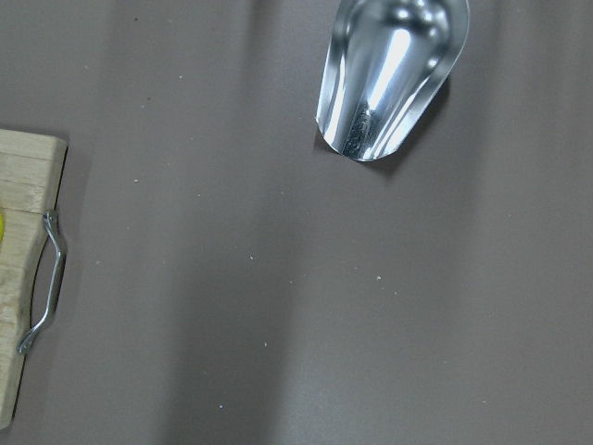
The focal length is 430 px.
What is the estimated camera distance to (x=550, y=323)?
328mm

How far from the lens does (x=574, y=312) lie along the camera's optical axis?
12.90 inches

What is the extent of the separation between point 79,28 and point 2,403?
1.055 feet

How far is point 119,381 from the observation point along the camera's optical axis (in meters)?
0.35

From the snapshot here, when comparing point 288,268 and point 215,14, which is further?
point 215,14

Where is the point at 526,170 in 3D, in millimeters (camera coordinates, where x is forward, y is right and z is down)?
(339, 181, -40)

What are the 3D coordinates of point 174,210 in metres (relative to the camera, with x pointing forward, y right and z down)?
(0.358, -0.103, -0.009)

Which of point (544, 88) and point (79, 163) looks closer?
point (544, 88)

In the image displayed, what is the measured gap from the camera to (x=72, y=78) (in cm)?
37.5

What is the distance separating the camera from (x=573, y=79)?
1.124ft

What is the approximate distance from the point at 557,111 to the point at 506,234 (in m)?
0.11

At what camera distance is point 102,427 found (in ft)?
1.14

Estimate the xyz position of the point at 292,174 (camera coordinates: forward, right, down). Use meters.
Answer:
(0.353, -0.004, -0.038)

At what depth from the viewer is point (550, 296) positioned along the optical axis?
33.0 cm

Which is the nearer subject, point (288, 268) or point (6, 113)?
point (288, 268)

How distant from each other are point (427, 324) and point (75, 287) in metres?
0.29

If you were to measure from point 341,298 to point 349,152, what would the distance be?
0.12m

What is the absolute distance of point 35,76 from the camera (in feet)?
1.24

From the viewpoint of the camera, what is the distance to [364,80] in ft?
1.09

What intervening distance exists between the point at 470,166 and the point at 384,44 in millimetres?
118

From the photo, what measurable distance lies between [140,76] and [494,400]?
1.282ft
